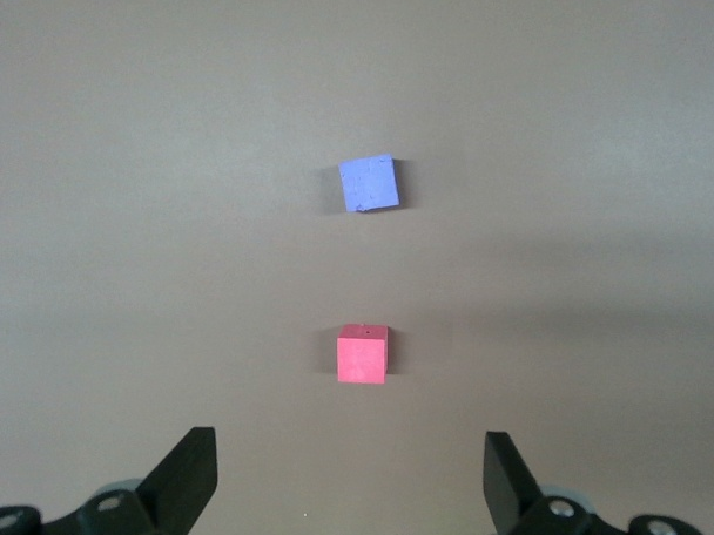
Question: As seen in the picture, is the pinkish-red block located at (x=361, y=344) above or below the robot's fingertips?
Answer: above

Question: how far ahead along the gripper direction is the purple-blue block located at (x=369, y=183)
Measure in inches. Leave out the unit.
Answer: 15.0

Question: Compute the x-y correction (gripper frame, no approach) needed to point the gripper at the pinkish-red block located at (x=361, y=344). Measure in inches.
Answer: 0.5 left; 1.9 down

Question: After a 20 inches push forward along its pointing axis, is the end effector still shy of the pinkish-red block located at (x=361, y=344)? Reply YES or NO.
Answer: NO

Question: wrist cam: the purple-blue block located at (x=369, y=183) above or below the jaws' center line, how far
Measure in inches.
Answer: 5.8 up

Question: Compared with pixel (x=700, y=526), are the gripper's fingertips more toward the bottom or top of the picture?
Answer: top

